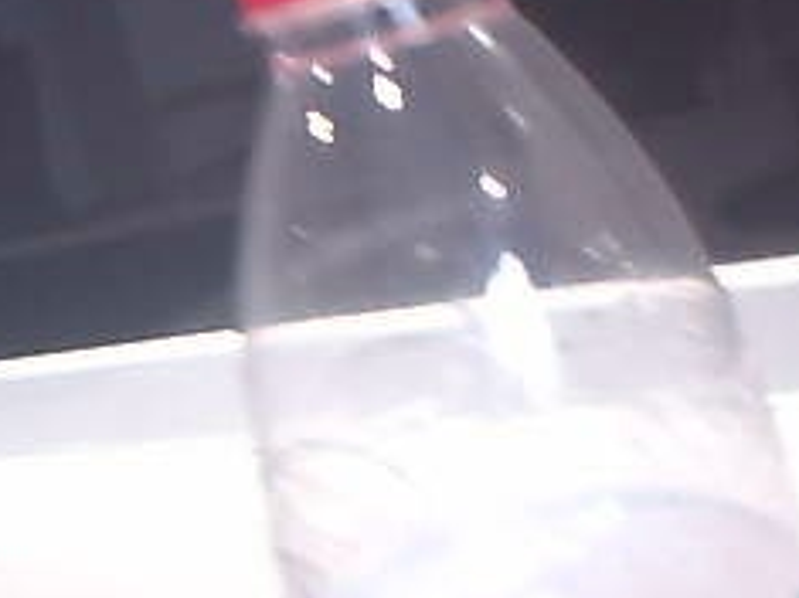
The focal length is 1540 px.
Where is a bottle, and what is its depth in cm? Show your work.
Pixel: (525, 477)
Edge pixels: (275, 545), (765, 417)
Size in the image = sqrt((765 - 275)^2 + (545 - 417)^2) = 506 px
Physical size ≈ 6.0 cm
Depth = focal length * physical size / size in the image = 1540 * 6.0 / 506 = 18.3 cm
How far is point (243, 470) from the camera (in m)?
0.730
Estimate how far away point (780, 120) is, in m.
0.604
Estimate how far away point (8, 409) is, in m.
0.841
